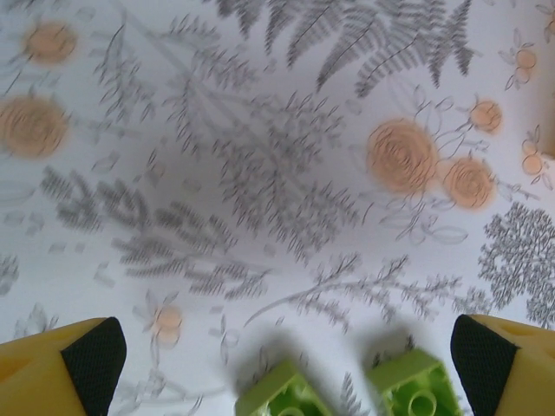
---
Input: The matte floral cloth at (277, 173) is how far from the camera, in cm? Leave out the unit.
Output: 16.4
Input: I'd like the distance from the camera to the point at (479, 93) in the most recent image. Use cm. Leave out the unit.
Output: 18.6
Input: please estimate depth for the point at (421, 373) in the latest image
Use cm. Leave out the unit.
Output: 14.7
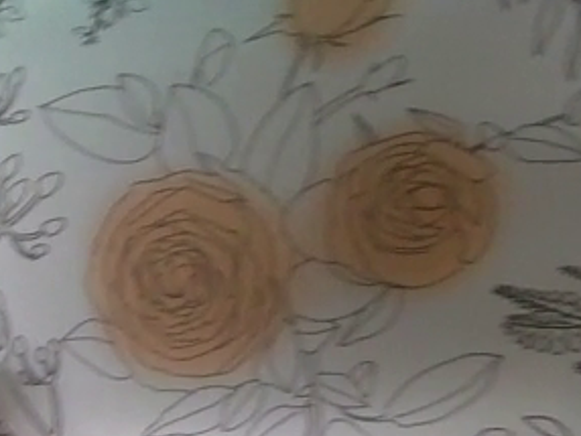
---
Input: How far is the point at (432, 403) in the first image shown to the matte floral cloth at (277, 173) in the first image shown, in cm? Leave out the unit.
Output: 12.7
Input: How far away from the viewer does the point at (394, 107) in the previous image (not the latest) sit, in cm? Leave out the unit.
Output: 17.7
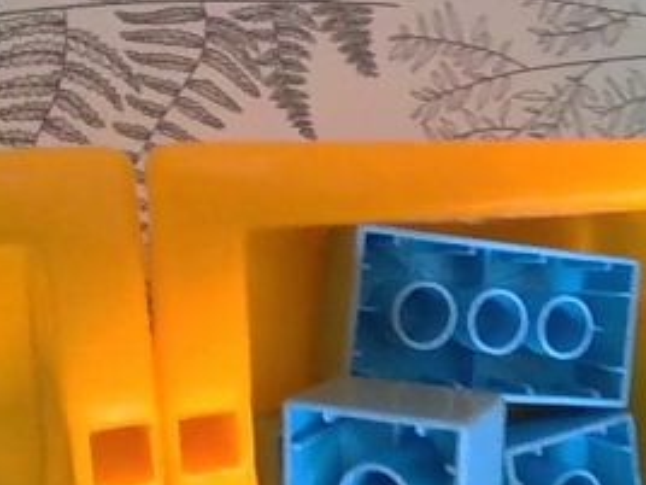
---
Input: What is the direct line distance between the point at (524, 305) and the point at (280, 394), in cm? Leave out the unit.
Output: 5.2
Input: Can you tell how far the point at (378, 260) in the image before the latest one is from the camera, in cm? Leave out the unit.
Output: 13.8
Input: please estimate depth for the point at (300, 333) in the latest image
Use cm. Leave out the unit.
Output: 19.3
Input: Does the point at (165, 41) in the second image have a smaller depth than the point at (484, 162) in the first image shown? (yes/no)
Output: Yes
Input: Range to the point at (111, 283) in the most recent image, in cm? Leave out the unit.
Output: 11.1
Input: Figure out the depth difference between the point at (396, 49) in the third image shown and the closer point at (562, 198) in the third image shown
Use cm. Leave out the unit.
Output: 7.6
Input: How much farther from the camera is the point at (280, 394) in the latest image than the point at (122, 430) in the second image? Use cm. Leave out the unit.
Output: 4.6
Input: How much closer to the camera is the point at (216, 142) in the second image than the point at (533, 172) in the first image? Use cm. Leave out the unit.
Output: 4.3
